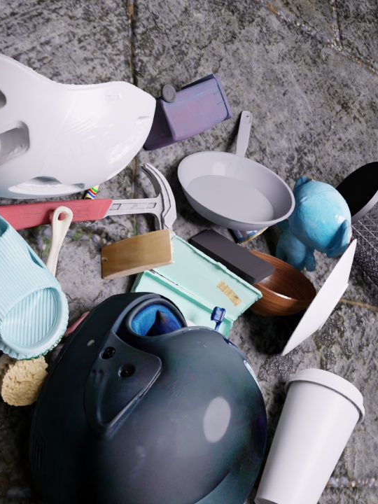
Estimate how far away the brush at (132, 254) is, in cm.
91.7
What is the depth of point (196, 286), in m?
0.947
